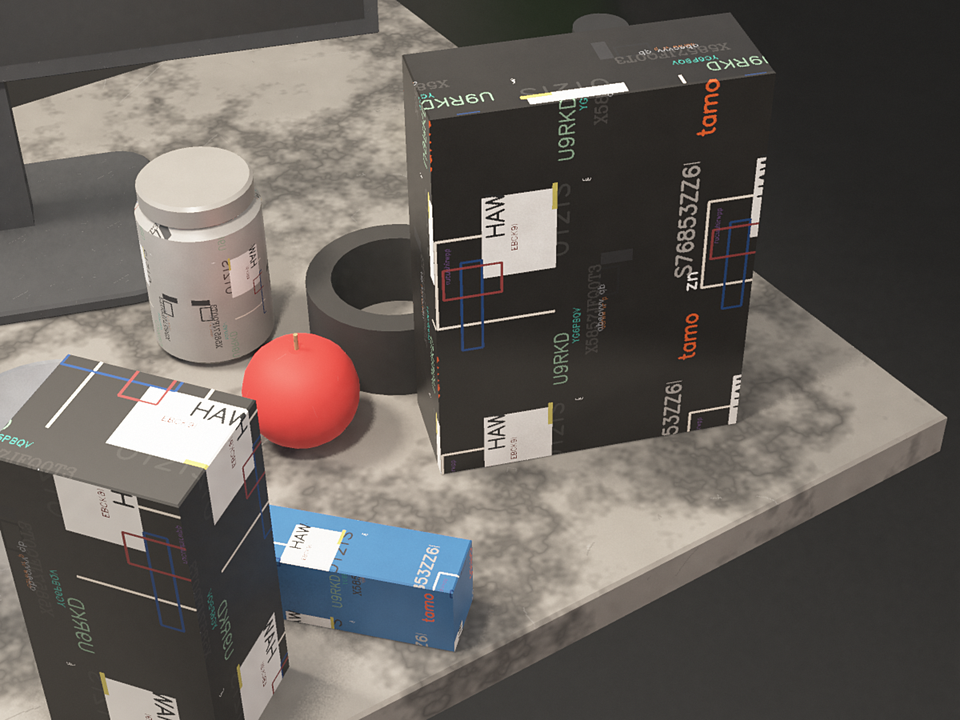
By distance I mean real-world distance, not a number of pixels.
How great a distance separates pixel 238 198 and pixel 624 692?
3.613 feet

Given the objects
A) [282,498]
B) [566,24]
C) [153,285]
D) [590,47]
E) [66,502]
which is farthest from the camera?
[566,24]

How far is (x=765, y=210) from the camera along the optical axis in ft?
8.646

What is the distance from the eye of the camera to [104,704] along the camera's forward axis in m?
0.784

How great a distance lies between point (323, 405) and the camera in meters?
0.922

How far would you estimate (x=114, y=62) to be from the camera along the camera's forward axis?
3.425 ft

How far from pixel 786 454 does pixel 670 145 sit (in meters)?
0.210

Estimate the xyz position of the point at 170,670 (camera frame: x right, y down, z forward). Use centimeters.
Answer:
(-13.7, 13.7, 74.7)

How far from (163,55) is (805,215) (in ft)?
5.653

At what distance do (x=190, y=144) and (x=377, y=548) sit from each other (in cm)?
47.0

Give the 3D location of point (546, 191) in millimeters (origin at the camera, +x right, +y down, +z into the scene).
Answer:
(33, -83, 836)

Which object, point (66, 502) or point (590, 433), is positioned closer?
point (66, 502)

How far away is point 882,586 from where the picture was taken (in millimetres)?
2027

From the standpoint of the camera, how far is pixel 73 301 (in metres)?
1.050

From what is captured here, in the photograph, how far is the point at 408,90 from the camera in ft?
2.751

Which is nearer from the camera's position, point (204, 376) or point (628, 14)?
point (204, 376)

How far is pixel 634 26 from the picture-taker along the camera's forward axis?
86.0 centimetres

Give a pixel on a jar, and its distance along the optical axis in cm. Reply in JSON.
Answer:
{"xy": [204, 254], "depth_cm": 95.9}
